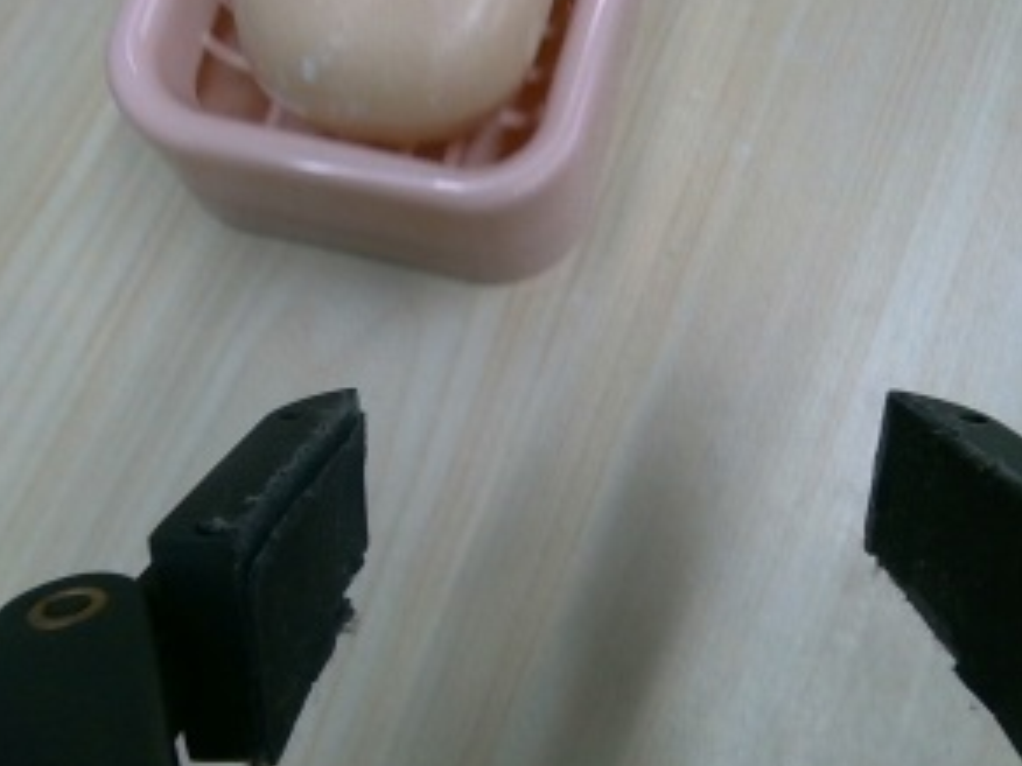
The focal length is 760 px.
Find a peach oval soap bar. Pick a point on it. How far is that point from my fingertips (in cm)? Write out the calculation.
Where the fingertips would meet: at (618, 442), depth ~ 11.4 cm
Peach oval soap bar: at (390, 54), depth ~ 12.1 cm
Forward = object depth - fingertip depth = 12.1 - 11.4 = 0.7 cm
Right of the fingertips ~ -3.6 cm
Down from the fingertips ~ -6.2 cm
Total distance = sqrt(forward**2 + right**2 + down**2) = sqrt(0.7**2 + (-3.6)**2 + (-6.2)**2) = 7.2 cm
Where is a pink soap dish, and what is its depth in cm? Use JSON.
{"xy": [474, 208], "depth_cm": 12.5}
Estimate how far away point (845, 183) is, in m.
0.159
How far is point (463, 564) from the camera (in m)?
0.144
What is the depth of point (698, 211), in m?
0.158
